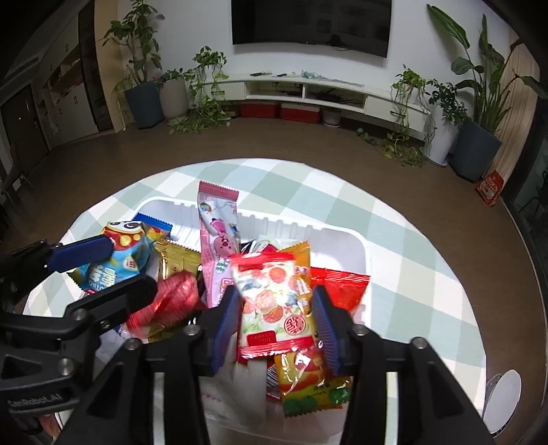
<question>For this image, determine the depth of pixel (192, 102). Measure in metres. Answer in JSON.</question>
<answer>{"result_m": 1.558}</answer>
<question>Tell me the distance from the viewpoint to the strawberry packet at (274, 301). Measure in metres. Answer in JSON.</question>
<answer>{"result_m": 0.121}</answer>
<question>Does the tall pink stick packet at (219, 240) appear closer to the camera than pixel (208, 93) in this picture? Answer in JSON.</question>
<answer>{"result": true}</answer>
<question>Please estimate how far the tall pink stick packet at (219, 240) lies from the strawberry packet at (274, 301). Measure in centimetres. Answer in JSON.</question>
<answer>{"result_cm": 5.9}</answer>
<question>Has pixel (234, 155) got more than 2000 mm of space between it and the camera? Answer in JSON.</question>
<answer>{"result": false}</answer>
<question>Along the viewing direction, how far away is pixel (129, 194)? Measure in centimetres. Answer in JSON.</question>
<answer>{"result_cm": 29.4}</answer>
